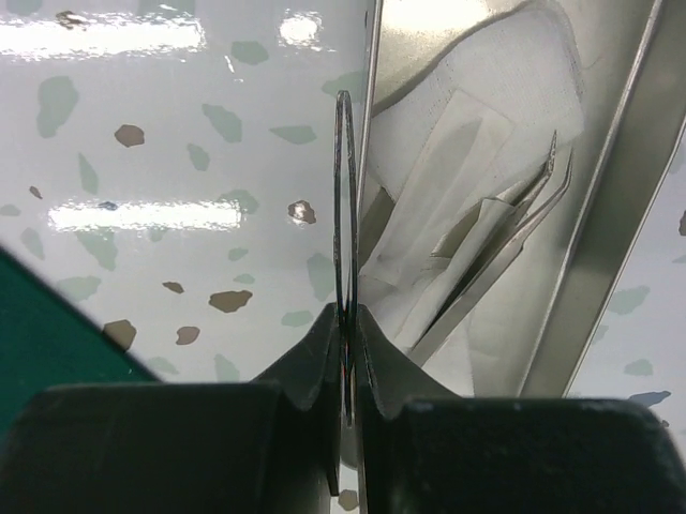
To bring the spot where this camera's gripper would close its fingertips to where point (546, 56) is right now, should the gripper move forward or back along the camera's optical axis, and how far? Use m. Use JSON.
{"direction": "back", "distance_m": 0.020}

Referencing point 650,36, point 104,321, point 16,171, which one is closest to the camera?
point 650,36

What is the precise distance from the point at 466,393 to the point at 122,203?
16.4 centimetres

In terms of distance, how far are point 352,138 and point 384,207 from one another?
27 mm

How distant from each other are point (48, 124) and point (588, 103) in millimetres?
183

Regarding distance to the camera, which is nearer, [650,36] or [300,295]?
[650,36]

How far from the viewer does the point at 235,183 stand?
0.154 metres

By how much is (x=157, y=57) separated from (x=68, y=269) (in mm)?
96

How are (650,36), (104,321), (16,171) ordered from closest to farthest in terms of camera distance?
(650,36), (16,171), (104,321)

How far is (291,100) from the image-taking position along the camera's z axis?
14.0 centimetres

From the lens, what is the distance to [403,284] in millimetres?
165

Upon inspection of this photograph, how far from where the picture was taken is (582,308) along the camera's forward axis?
165 millimetres

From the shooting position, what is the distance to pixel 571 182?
0.485 feet

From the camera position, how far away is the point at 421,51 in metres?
0.130

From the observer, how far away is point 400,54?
0.428ft

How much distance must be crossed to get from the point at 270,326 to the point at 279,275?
26mm

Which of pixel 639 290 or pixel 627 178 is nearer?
pixel 627 178

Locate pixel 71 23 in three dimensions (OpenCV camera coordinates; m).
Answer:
(-0.088, -0.075, 0.130)

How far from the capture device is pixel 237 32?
131mm

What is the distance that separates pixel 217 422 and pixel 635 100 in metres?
0.158

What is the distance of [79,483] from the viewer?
2.9 cm

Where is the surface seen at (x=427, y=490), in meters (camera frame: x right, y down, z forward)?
(0.005, 0.016, 0.029)

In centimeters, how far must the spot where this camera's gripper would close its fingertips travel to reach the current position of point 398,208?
4.2

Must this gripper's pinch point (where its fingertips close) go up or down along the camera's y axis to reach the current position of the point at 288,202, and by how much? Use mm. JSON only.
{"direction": "up", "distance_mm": 41}

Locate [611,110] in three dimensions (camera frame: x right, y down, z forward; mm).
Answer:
(86, -50, 137)

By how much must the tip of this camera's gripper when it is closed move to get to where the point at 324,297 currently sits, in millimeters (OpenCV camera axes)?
(-10, -4, 27)

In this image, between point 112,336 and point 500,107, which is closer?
point 500,107
